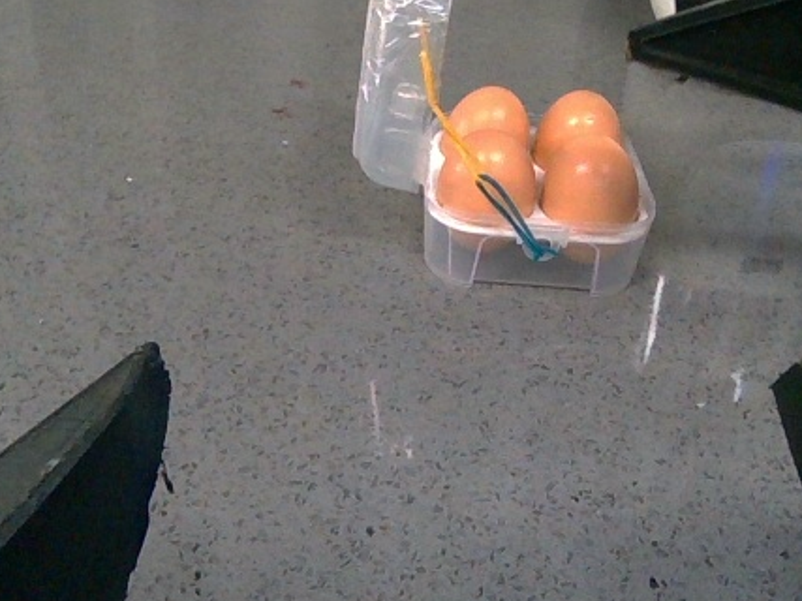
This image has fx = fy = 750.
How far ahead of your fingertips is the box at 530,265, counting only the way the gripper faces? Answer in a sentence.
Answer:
In the pointing direction, the distance still to close between the jaws and the box at 530,265 is 18.9 cm.
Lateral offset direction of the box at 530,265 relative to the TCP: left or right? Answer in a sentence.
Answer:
In this image, the box at 530,265 sits on the gripper's right.
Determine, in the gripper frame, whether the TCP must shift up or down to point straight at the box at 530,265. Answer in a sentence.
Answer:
For pointing at the box at 530,265, the required vertical shift in the tool frame is down.
